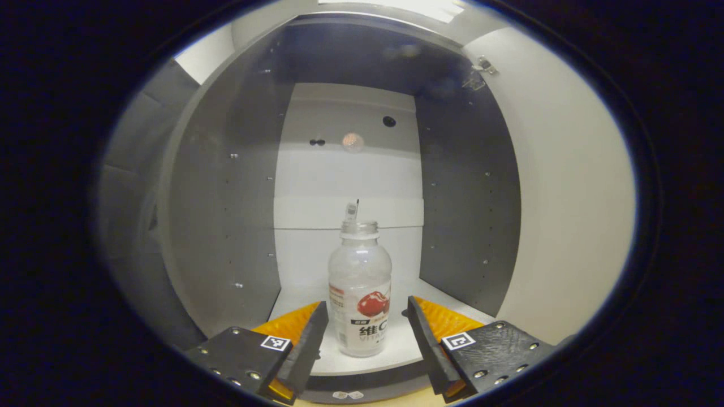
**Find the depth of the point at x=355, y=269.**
0.155 m

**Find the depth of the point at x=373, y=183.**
0.426 m

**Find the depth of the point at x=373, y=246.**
0.168 m

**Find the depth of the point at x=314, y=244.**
0.384 m

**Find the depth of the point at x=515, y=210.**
0.188 m

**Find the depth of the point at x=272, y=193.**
0.348 m

